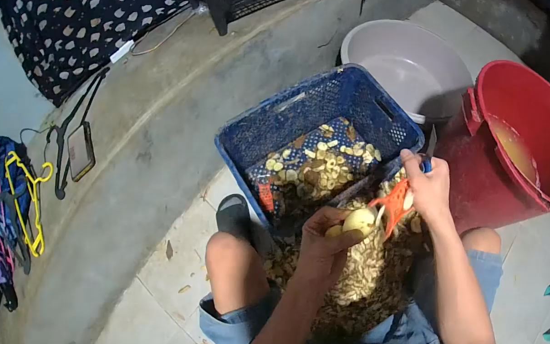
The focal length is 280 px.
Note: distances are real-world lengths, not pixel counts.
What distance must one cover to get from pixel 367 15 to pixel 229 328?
120.0cm

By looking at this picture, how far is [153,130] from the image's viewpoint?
0.66 meters

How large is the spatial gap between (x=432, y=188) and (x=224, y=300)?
0.36 meters

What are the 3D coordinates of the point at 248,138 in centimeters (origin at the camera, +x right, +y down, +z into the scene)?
(-8.4, -10.5, 87.4)

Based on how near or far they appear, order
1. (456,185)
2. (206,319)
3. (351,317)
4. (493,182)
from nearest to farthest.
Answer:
(206,319) < (493,182) < (456,185) < (351,317)

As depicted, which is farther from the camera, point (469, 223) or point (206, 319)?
point (469, 223)

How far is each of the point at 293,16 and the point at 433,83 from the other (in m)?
0.75

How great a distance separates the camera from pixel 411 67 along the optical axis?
1113mm

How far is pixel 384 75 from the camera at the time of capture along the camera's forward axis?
46.15 inches

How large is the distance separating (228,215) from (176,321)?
1.402 feet

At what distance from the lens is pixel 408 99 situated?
1.13 m

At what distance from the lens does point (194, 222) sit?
0.97 meters

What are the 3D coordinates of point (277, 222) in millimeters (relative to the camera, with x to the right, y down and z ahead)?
(7, 171, 951)

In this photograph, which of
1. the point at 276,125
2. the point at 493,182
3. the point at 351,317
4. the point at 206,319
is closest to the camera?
the point at 206,319

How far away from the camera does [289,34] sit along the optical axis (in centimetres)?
80.0

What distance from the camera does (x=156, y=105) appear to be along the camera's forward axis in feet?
2.04

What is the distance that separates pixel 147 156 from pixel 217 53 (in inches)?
12.26

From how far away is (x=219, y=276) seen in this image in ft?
1.36

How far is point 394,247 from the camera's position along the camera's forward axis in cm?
81.9

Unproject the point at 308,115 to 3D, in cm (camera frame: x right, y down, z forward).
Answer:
(11.1, -19.8, 95.5)

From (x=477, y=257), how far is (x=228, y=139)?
0.69 metres

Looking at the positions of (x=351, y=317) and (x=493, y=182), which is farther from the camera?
(x=351, y=317)

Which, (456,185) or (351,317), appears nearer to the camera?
(456,185)
